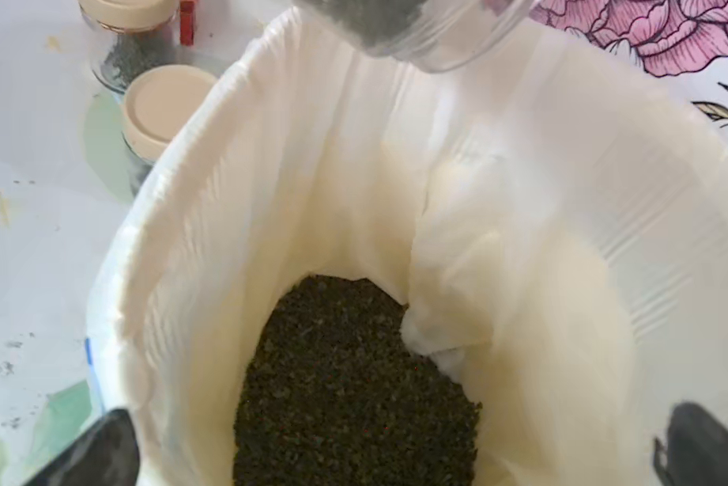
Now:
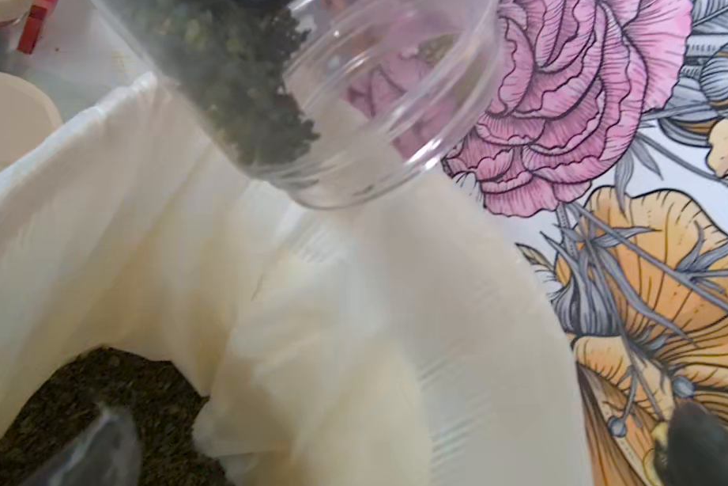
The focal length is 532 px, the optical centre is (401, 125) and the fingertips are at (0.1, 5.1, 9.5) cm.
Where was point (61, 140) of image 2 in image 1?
[217, 97]
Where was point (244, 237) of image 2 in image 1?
[402, 156]
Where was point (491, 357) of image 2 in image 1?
[678, 221]
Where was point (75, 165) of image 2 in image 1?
[235, 118]
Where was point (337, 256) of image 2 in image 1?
[493, 154]
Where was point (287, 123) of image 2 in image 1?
out of view
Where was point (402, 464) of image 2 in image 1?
[603, 339]
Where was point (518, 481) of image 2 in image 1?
out of view
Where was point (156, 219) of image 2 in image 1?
[321, 154]
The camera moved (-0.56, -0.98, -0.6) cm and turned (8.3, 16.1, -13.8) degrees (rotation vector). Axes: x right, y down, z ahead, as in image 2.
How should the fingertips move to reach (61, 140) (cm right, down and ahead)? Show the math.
Match in image 1: (217, 97)
Lens distortion: small, but non-square pixels can throw off triangulation
Depth ≈ 17.4 cm
Right of the camera = (x − centre x) × depth ÷ focal length = (61 − 401) × 17.4 ÷ 532 = -11.1 cm
Down from the camera = (y − centre y) × depth ÷ focal length = (140 − 125) × 17.4 ÷ 532 = 0.5 cm
Offset = (right, down, depth) − fingertips = (-11.1, 0.5, 17.4) − (0.1, 5.1, 9.5) = (-11.2, -4.6, 7.9) cm
Would closing now pinch that exact spot? no
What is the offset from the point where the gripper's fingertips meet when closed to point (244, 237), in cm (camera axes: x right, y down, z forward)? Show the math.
Match in image 1: (402, 156)
Lens distortion: small, but non-square pixels can throw off triangulation
Depth ≈ 32.1 cm
Right of the camera ≈ -9.5 cm
Down from the camera ≈ 6.3 cm
Offset = (right, down, depth) − fingertips = (-9.5, 6.3, 32.1) − (0.1, 5.1, 9.5) = (-9.6, 1.2, 22.6) cm
Would closing now pinch that exact spot? no
